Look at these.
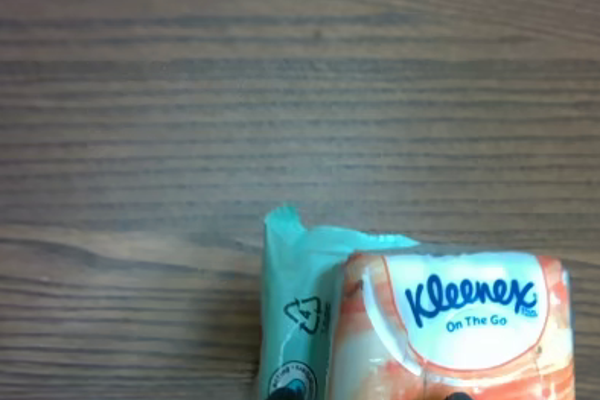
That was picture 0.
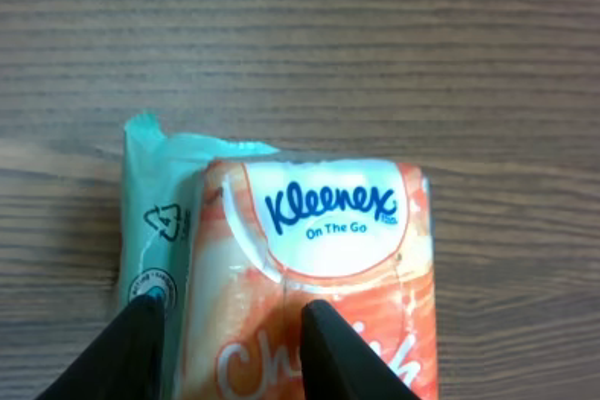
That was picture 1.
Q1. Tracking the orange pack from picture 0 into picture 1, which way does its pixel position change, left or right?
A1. left

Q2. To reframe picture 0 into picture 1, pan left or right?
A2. right

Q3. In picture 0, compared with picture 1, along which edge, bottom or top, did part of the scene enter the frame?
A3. top

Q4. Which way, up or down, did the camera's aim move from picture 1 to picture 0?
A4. up

